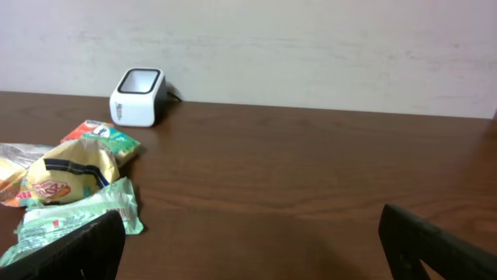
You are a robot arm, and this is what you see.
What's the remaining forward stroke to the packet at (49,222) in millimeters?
125 mm.
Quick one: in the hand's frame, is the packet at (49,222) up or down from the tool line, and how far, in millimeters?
113 mm down.
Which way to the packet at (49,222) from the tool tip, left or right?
Left.
